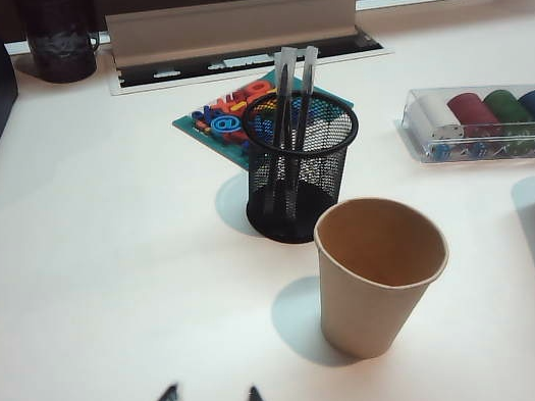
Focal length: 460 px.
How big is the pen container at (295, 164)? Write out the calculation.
Actual span: about 12.6 cm
Opposite edges: (300, 93), (300, 242)
Span in pixels = 242 - 93 = 149 px
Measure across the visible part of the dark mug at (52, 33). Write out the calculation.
Actual span: about 9.4 cm
Opposite edges: (28, 41), (95, 19)
Span in pixels = sqrt((95 - 28)^2 + (41 - 19)^2) = 71 px
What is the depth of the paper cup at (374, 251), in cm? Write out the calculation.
Actual span: about 10.1 cm
Opposite edges: (322, 327), (407, 206)
Span in pixels = sqrt((407 - 322)^2 + (327 - 206)^2) = 148 px
Distance from the camera = focal length * actual span / span in pixels = 460 * 10.1 / 148 = 31.4 cm
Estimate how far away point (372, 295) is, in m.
0.256
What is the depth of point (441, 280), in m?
0.369
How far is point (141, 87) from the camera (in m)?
0.588
